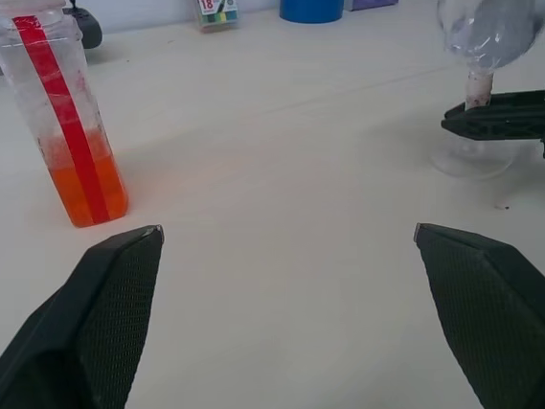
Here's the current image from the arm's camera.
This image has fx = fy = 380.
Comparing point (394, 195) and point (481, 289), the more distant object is point (394, 195).
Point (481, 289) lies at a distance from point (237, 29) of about 66.0 cm.
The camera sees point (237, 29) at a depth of 64.5 cm.
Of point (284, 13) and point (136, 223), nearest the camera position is point (136, 223).
